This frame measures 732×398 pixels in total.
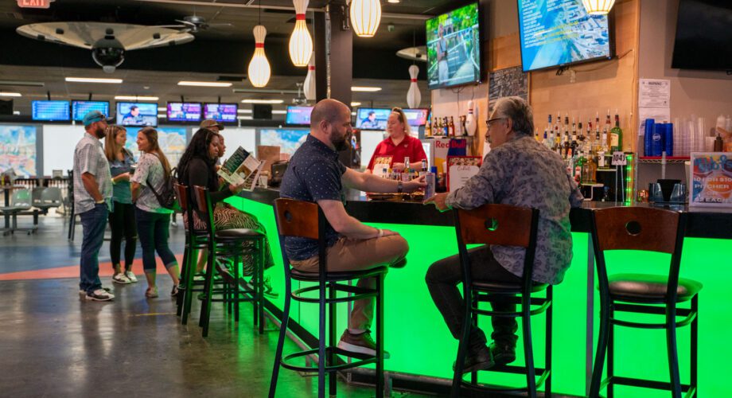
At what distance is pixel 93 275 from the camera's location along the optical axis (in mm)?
6449

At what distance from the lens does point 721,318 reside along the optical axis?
3.06 meters

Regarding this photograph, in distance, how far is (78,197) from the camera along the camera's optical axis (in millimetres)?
6195

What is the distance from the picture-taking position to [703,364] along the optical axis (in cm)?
310

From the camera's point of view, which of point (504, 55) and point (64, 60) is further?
point (64, 60)

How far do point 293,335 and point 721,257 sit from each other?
2.87 metres

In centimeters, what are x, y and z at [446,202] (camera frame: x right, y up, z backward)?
(35, -2, -304)

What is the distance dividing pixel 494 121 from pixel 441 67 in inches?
187

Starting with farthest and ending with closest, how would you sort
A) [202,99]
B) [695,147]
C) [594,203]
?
[202,99] → [695,147] → [594,203]

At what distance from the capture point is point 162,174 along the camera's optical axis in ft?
20.3

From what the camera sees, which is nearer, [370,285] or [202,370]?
[370,285]

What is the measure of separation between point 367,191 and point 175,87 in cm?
1347

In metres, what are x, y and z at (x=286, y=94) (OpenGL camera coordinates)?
(-2.03, 2.68, -17.89)

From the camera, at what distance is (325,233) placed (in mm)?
3248

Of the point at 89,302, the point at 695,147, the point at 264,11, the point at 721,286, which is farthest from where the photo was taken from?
the point at 264,11

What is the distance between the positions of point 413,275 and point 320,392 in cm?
96

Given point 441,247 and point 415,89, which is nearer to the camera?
point 441,247

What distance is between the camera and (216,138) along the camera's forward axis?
568 cm

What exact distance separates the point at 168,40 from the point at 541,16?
5.47m

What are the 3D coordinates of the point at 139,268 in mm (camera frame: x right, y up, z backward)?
(-2718, -836, -8391)

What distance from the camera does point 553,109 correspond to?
20.4 ft

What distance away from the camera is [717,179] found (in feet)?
10.8

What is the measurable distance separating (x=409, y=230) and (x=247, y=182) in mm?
2121
